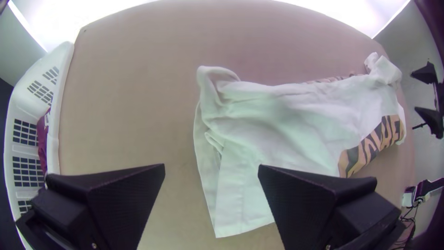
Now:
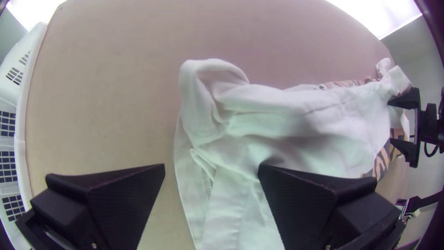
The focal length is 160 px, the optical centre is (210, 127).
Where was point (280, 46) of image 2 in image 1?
[268, 57]
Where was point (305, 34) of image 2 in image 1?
[289, 45]
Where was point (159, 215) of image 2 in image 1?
[182, 188]
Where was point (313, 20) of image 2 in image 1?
[297, 32]
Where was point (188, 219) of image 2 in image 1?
[204, 189]
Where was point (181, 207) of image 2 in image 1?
[200, 179]
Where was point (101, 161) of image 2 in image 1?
[137, 148]
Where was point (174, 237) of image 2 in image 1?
[193, 207]
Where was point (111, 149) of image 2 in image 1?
[145, 138]
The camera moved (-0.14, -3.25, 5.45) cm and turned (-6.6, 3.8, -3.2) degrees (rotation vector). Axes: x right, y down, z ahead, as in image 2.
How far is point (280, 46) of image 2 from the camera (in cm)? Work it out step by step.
Match in image 1: (268, 57)
Lens distortion: too large to triangulate
Depth by eye ~ 16.2 cm
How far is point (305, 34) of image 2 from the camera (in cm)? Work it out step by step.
Match in image 1: (289, 45)
Lens distortion: too large to triangulate
Depth by eye ~ 17.3 cm
